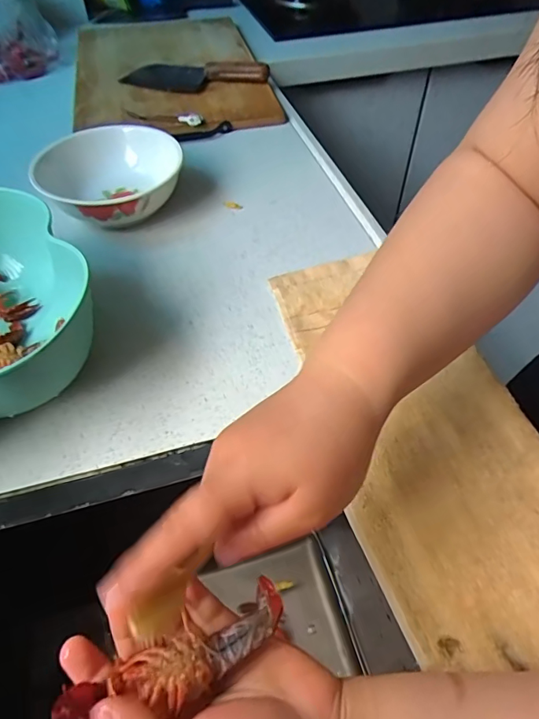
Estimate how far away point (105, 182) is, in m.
0.509
